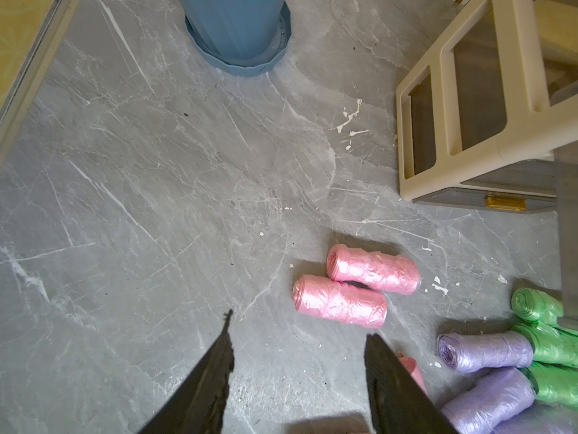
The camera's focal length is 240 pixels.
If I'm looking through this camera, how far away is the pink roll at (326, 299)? 0.253 metres
